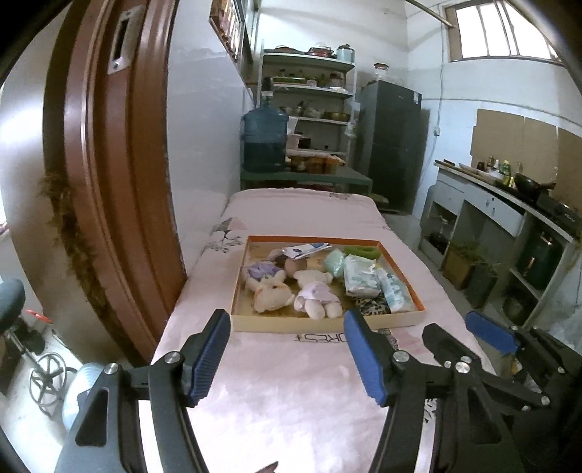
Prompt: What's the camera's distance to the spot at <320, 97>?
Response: ~206.0 centimetres

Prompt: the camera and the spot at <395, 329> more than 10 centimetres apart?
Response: yes

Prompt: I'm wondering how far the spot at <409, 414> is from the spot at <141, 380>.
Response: ~9.4 centimetres

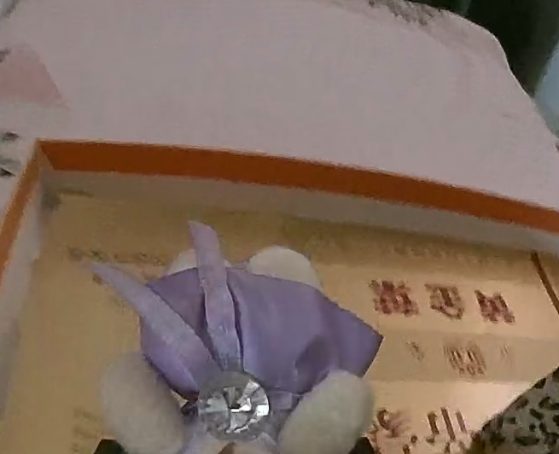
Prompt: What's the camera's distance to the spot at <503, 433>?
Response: ~16.7 centimetres

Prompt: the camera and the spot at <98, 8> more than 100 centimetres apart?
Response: no

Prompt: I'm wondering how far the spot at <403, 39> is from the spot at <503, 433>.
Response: ~43.5 centimetres

